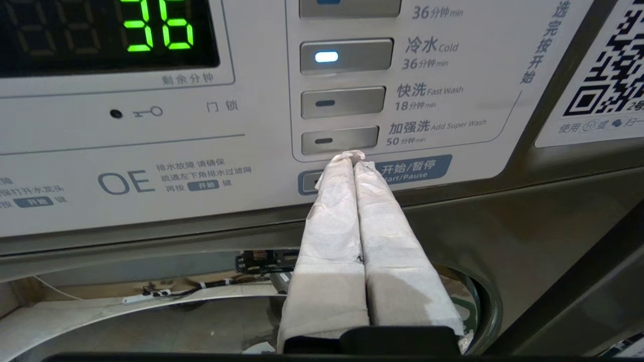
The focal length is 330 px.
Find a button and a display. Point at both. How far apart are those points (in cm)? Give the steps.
Button: at (363, 54), depth ≈ 9.0 cm
Display: at (66, 36), depth ≈ 7.8 cm
Difference in the image plane ≈ 7.3 cm
Depth difference = 9.0 − 7.8 = 1.2 cm
Straight-line distance = √(difference in the image plane² + depth difference²) = √(7.3² + 1.2²) = 7.4 cm
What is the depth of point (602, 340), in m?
0.39
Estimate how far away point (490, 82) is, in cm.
10.6
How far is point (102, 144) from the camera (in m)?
0.10
